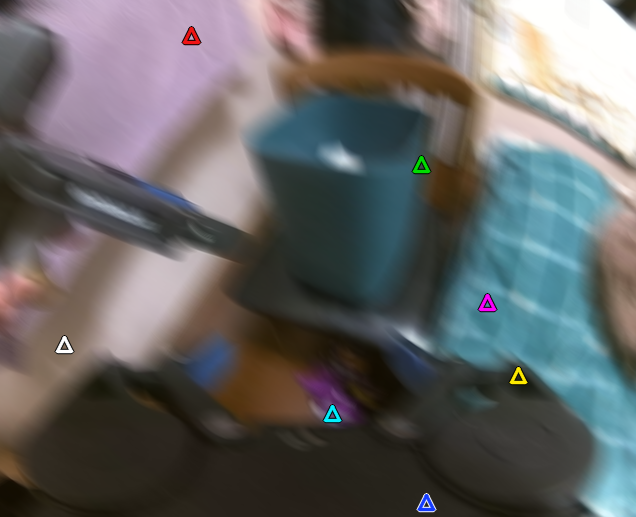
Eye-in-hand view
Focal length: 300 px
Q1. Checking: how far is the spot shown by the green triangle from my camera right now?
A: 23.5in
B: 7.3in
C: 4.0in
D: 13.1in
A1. D

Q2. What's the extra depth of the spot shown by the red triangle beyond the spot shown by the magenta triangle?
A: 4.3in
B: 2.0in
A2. A

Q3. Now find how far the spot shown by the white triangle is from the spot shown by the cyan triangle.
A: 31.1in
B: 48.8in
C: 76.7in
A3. A

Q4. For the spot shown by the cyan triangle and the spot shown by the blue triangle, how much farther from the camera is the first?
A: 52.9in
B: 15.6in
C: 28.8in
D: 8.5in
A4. C

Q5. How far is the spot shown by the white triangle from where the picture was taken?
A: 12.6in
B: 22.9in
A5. B

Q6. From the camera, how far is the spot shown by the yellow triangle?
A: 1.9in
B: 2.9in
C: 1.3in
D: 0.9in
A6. B

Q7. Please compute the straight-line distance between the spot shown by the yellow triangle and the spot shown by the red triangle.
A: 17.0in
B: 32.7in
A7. B

